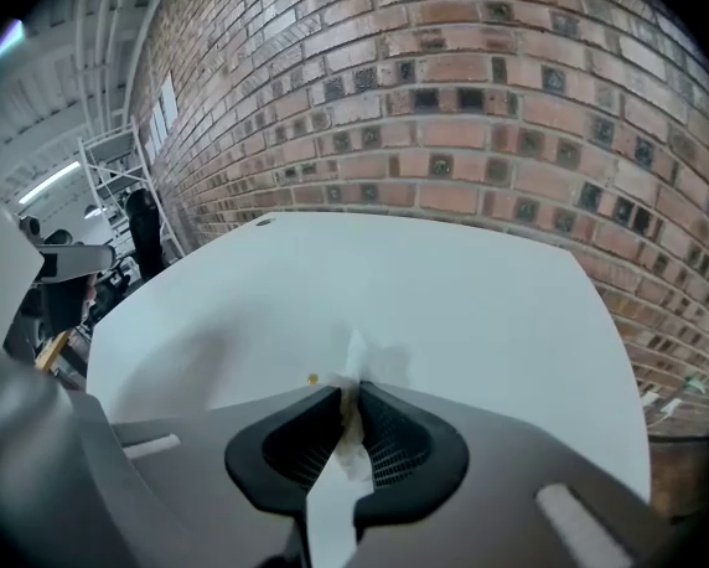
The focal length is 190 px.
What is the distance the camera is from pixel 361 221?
0.388 metres

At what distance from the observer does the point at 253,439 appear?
0.159ft

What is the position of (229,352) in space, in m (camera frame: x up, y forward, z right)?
(-0.065, 0.150, -0.119)

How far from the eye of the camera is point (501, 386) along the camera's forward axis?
0.340 ft

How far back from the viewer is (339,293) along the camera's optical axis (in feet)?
0.674

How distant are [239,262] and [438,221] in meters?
0.394

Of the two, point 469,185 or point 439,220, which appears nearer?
point 469,185

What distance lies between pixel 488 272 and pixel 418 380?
17.6 cm

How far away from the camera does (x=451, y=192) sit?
319 millimetres

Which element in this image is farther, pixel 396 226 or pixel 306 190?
pixel 306 190

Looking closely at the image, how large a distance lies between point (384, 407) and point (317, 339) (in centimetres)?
9.1

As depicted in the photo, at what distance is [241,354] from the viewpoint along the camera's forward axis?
149mm

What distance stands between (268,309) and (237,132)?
0.669m

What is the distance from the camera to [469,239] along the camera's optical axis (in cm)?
28.3

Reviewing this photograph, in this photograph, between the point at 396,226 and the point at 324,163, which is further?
the point at 324,163

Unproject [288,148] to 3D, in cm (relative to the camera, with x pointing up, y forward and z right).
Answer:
(37.0, 42.7, -17.7)

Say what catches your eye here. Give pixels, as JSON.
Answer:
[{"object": "tissue", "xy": [355, 352]}]

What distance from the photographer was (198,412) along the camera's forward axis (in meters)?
0.104
